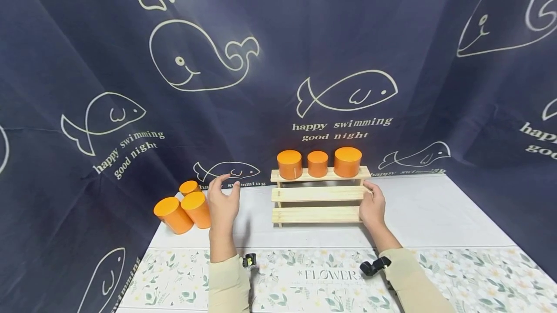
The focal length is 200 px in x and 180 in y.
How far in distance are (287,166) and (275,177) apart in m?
0.071

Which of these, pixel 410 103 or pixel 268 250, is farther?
pixel 268 250

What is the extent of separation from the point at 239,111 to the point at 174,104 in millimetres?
169

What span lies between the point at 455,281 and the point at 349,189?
1.028 feet

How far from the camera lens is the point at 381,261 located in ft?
1.483

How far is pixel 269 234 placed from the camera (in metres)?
0.614

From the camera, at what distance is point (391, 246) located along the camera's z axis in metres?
0.468

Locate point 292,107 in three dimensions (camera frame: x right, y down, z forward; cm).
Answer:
(4.5, -13.3, 50.2)

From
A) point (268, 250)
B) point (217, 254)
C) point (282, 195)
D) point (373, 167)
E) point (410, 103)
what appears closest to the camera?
point (217, 254)

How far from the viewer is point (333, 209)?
61.3 centimetres

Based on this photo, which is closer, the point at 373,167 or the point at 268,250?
the point at 268,250

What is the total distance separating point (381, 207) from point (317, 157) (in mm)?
218

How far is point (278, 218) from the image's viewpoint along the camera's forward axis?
1.999 ft

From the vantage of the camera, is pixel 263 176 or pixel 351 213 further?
pixel 263 176

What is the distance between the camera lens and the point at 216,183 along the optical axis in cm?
51.4

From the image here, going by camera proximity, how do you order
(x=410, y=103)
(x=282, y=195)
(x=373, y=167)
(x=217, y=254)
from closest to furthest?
(x=217, y=254)
(x=410, y=103)
(x=282, y=195)
(x=373, y=167)

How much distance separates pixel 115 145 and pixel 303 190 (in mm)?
548

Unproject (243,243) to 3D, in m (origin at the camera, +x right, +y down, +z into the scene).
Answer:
(-0.090, 0.285, 0.603)

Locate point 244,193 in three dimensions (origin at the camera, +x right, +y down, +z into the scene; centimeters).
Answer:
(-11.0, 15.6, 76.6)

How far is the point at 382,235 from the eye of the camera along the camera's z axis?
488 mm

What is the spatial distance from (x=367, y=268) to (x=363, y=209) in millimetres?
150

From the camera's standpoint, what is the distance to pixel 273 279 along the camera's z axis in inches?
20.17

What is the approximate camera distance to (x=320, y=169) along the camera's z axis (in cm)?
61.1
